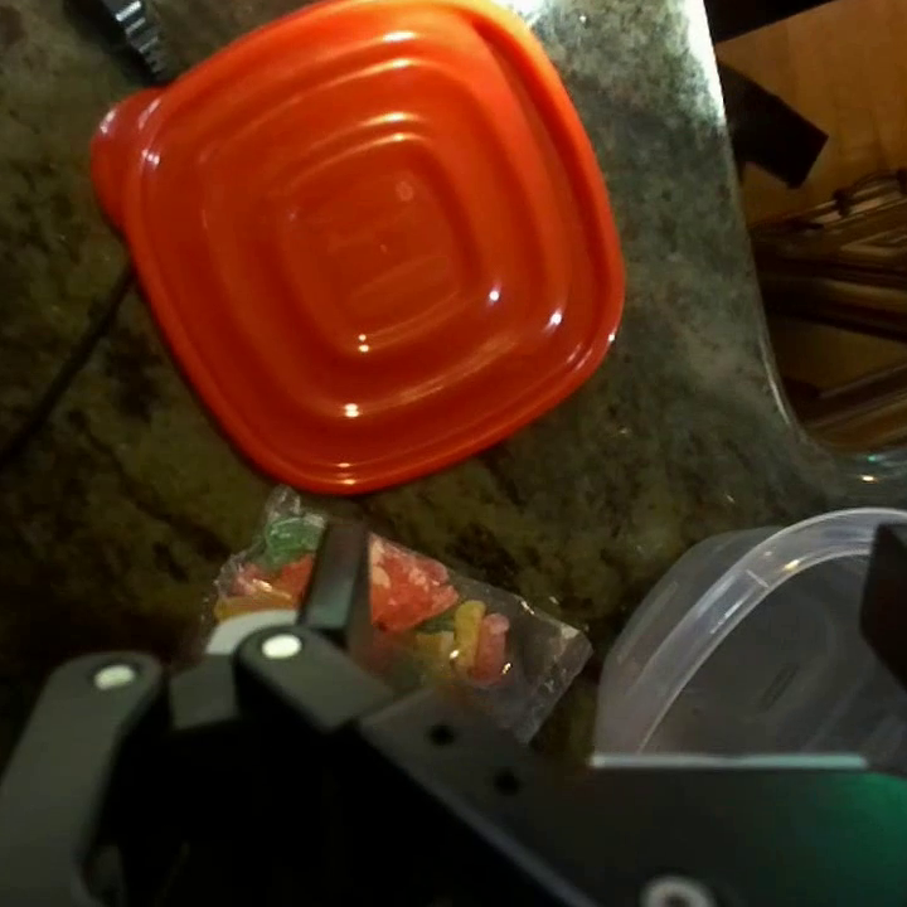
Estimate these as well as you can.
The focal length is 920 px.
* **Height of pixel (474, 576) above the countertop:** 0 millimeters
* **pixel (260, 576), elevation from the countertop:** 15 millimeters
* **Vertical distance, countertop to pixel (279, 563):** 17 millimeters
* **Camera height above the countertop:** 334 millimeters
